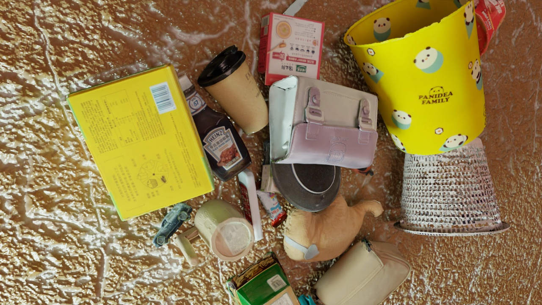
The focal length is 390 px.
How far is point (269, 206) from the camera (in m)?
0.749
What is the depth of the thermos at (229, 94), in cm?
67.1
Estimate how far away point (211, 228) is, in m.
0.643
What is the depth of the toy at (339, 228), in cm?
80.2
